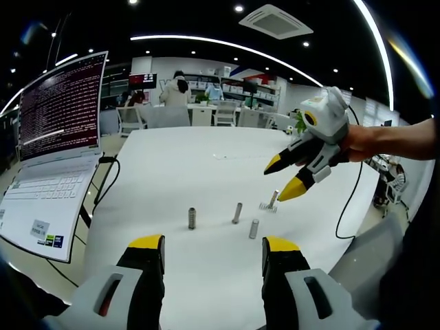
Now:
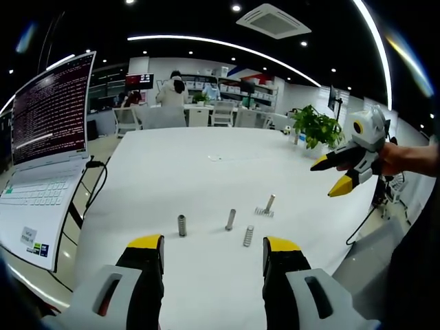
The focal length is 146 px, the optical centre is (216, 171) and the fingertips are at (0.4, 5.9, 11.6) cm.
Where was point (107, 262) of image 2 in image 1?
[110, 261]
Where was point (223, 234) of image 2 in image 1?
[229, 227]
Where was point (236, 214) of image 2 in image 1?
[242, 208]
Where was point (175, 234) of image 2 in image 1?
[184, 228]
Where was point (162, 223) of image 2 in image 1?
[170, 217]
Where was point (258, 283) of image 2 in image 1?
[258, 282]
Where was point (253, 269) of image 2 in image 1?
[256, 265]
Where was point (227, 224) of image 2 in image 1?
[234, 217]
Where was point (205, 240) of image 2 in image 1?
[213, 233]
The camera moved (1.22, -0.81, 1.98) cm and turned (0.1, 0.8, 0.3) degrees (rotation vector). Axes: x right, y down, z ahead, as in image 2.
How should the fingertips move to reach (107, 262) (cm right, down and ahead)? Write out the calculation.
Match in image 1: (110, 261)
Lens distortion: too large to triangulate
Depth ≈ 18.0 cm
Right of the camera ≈ -21.1 cm
Down from the camera ≈ 17.6 cm
From the fingertips = (right, down, depth) − fingertips = (-21.1, 17.6, 18.0) − (0.4, 5.9, 11.6) = (-21.5, 11.7, 6.4) cm
Between the fingers? no
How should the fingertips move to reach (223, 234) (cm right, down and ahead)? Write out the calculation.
Match in image 1: (229, 227)
Lens distortion: small
With the camera's turn undone = (229, 227) rotated by (-0.1, -0.8, -0.3) degrees = (227, 227)
Shift in y = 227 − 234 = -7 px, too small to triangulate
Depth ≈ 29.3 cm
Right of the camera ≈ 1.4 cm
Down from the camera ≈ 13.6 cm
From the fingertips = (right, down, depth) − fingertips = (1.4, 13.6, 29.3) − (0.4, 5.9, 11.6) = (1.0, 7.7, 17.7) cm
Between the fingers? no
